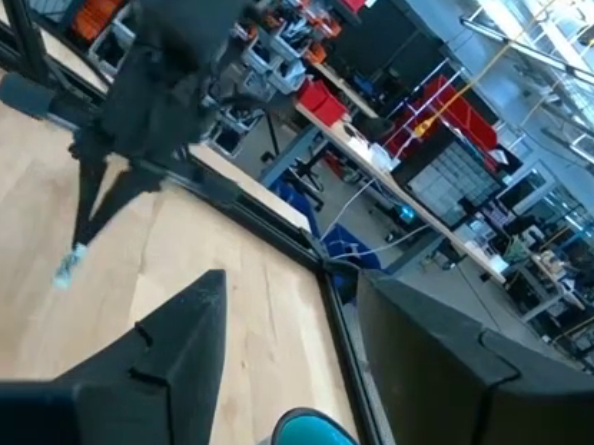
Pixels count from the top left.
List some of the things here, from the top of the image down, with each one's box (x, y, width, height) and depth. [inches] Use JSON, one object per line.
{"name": "red plastic bin", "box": [298, 80, 33, 32], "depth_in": 84.9}
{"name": "red plastic bin", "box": [313, 96, 33, 30], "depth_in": 86.8}
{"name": "wooden workbench", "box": [296, 103, 209, 180], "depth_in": 88.2}

